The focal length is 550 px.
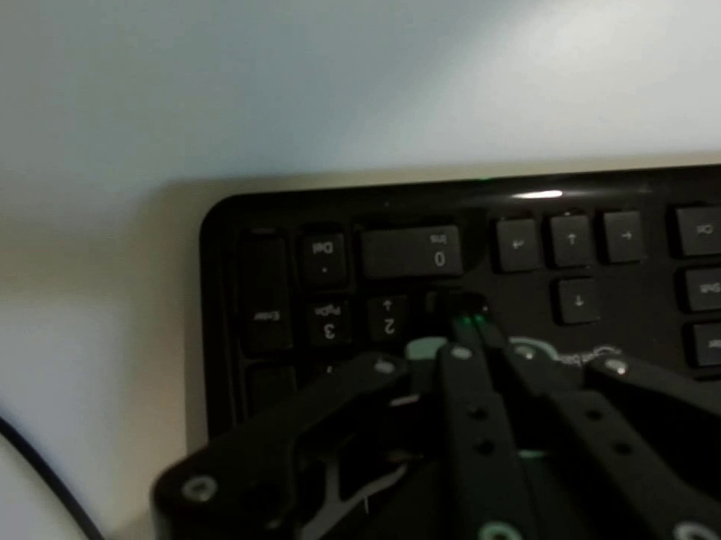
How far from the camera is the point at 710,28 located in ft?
0.689

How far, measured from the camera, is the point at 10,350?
0.178 m

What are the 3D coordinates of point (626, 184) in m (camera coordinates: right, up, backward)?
(0.093, 0.030, -0.193)

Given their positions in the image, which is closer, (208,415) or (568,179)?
(208,415)

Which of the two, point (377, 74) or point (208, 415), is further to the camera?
point (377, 74)

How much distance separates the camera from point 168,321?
0.185 m

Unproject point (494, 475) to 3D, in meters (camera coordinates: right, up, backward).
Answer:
(0.020, -0.030, -0.080)

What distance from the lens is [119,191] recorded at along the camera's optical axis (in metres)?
0.184

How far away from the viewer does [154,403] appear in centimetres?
18.3

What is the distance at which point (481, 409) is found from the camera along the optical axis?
0.099 m

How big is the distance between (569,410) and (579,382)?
0.030 metres

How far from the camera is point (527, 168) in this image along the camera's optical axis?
0.201m

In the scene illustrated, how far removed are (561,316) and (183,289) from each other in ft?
0.413

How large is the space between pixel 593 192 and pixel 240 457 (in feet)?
0.498

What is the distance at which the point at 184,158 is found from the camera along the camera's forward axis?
0.186m

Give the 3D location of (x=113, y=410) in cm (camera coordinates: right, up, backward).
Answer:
(-8.2, -4.7, -18.2)

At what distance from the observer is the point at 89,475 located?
0.181 metres

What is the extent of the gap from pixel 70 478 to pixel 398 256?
129 millimetres

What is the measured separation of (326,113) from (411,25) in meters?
0.045

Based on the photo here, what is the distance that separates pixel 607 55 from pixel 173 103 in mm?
158
